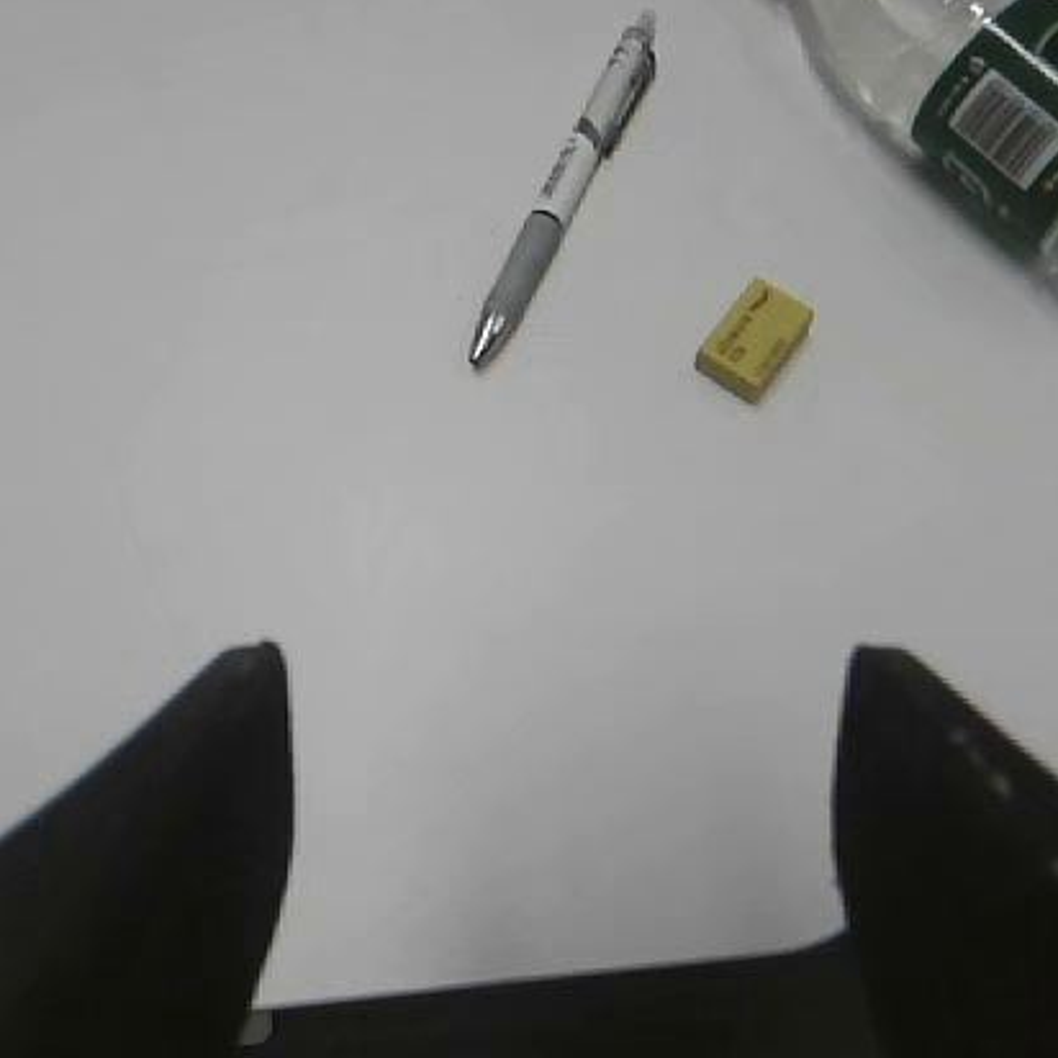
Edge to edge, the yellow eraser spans 2.3 centimetres.
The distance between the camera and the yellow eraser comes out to 37.0 centimetres.
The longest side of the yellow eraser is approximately 3.5 centimetres.
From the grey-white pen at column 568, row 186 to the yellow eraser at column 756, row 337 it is 7.8 centimetres.
